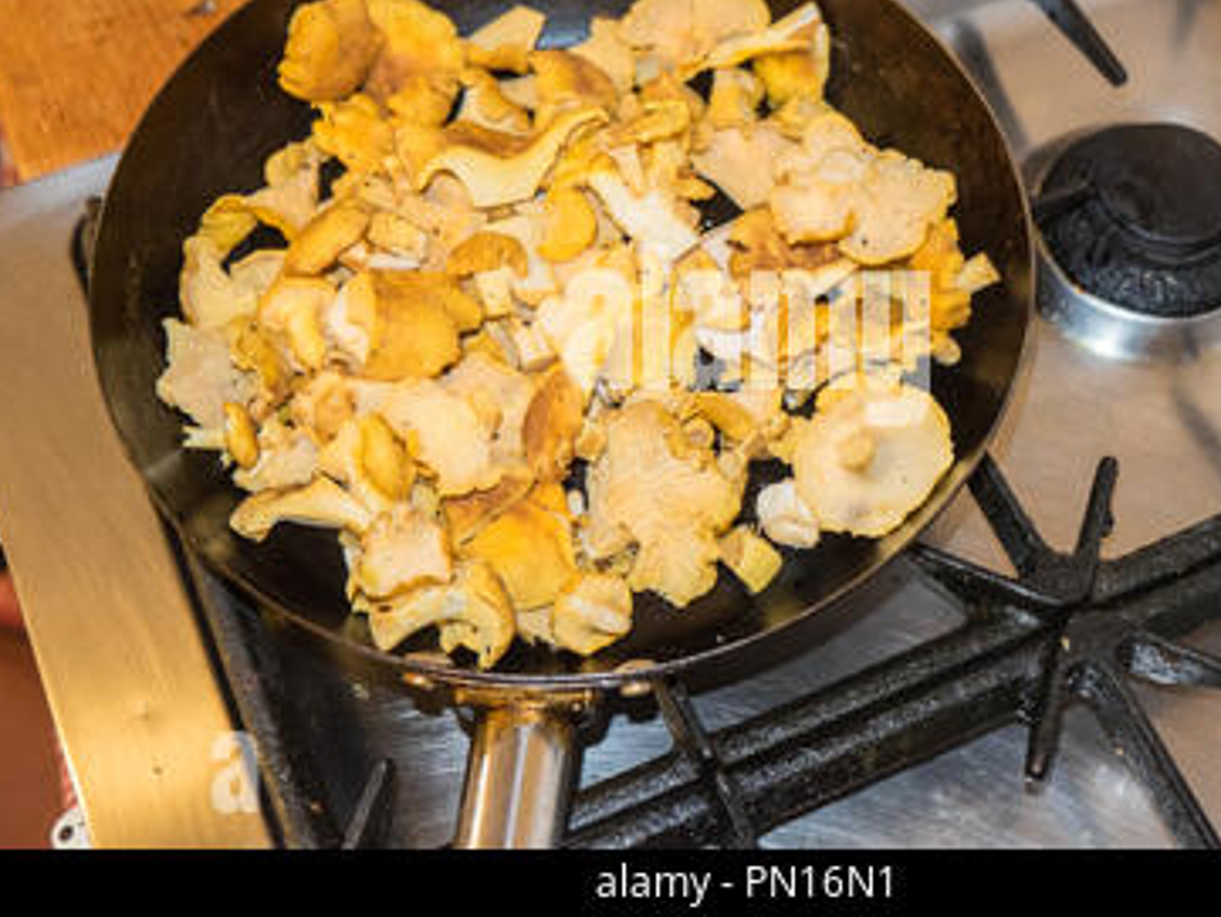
If I set the yellow mushroom at (515,167) beside the sliced mushroom at (299,509), which one is bigger?
=> the yellow mushroom
Can you measure the sliced mushroom at (299,509) to the mushroom cap at (870,455)?
=> 6.5 in
I'd like to know the width of the mushroom cap at (870,455).
=> 1.9 in
